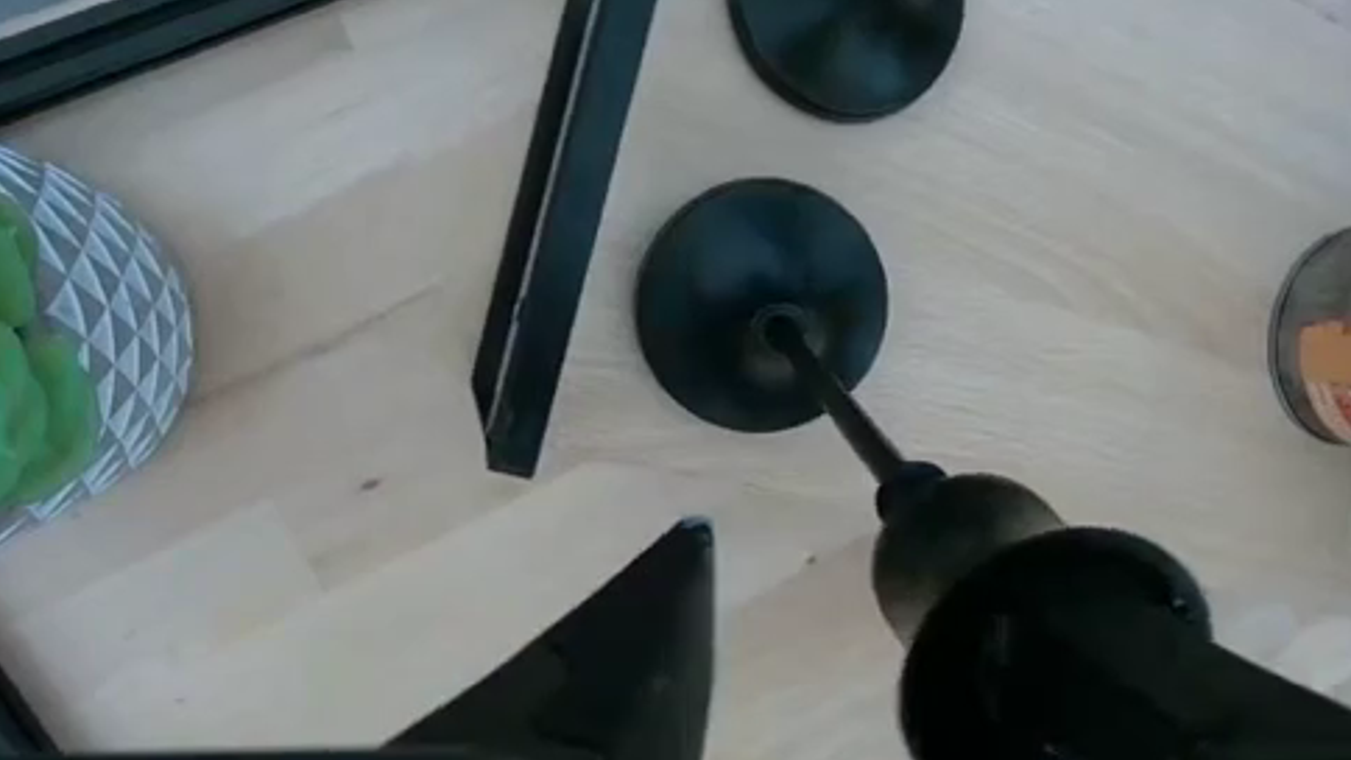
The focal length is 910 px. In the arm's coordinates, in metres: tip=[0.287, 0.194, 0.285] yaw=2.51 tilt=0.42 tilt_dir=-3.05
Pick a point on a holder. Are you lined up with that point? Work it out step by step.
Holder: pixel (766, 305)
Where the gripper would land: (610, 423)
Error right in the picture ≈ 0.039 m
Error up in the picture ≈ 0.032 m
Picture right, in the arm's axes = (cos(yaw), sin(yaw)) = (cos(2.51), sin(2.51)) = (-0.807, 0.590)
Picture up, in the arm's axes = (-sin(yaw), cos(yaw)) = (-0.590, -0.807)
Move = error right × picture right + error up × picture up = 0.039 × (-0.807, 0.590) + 0.032 × (-0.590, -0.807) = (-0.050, -0.003) m
New position = tip + move = (0.287, 0.194) + (-0.050, -0.003) = (0.237, 0.191) m
Distance to move = √((-0.050)² + (-0.003)²) = 0.050 m
Lined up (within 0.02 m)? 0.050 ≥ 0.02, so no
